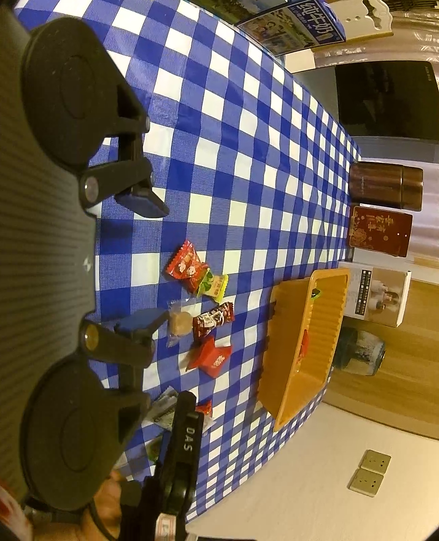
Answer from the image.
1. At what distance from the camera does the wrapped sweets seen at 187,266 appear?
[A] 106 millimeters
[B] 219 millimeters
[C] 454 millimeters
B
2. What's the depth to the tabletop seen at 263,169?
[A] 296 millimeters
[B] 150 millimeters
A
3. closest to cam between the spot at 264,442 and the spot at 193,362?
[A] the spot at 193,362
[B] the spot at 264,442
A
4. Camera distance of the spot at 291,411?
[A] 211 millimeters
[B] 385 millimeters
B
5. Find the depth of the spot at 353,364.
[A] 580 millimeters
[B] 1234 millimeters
A
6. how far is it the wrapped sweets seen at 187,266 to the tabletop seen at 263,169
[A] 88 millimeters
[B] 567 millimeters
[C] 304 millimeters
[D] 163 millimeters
D
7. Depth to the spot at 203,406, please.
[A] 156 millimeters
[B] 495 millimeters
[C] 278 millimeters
C
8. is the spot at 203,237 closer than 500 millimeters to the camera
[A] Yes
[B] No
A
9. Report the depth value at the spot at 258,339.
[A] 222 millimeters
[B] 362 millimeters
B
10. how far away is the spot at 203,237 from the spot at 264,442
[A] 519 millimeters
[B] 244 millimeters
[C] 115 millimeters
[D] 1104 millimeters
A
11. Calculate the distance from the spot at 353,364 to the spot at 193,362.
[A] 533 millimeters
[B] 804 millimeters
A
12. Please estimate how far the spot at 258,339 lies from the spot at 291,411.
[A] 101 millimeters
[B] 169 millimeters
B
